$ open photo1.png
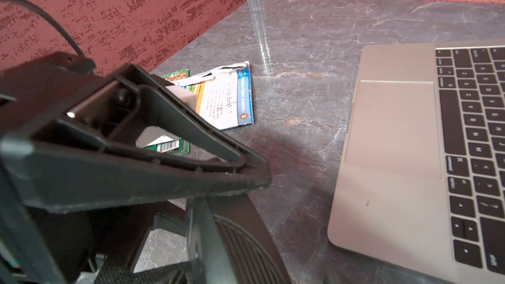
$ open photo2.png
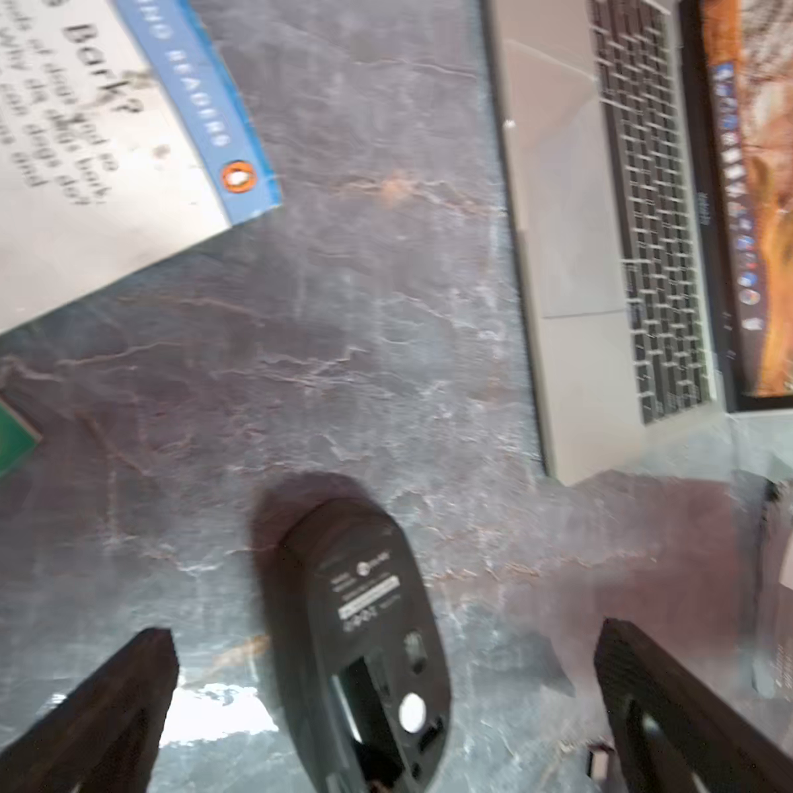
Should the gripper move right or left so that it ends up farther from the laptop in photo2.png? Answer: left
